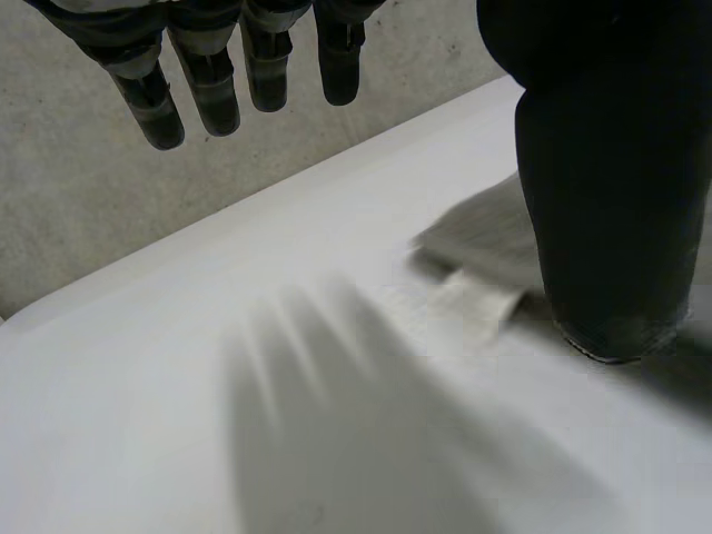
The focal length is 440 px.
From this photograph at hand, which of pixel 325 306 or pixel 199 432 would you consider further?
pixel 325 306

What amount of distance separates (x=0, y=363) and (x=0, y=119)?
0.995ft

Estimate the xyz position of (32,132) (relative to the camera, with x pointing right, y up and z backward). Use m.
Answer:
(-0.409, 0.174, -0.546)

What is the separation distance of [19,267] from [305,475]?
60.3 centimetres

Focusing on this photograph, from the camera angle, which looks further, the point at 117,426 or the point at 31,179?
the point at 31,179

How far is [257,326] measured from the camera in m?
0.30

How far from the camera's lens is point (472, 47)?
71.9cm

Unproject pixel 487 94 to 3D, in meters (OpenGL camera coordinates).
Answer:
(0.201, 0.273, -0.670)

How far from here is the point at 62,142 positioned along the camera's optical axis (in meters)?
0.56

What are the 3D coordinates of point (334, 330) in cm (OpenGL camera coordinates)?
(-1.4, -3.6, -26.5)

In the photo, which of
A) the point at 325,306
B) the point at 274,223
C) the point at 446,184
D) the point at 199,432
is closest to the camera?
the point at 199,432

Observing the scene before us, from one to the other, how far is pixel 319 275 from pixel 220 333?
0.276 ft

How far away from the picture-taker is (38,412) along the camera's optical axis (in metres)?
0.32

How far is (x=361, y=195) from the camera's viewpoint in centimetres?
46.0

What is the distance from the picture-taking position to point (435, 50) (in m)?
0.70

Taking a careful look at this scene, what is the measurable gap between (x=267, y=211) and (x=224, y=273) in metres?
0.15

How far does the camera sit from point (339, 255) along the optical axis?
352 mm

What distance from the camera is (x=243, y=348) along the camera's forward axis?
28.6 centimetres

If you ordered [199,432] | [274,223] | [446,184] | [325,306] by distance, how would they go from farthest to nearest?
[274,223], [446,184], [325,306], [199,432]

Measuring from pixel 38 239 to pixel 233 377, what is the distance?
49.1 cm

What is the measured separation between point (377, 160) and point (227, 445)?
422mm

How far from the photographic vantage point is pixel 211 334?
32.1 centimetres

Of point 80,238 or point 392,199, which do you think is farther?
point 80,238
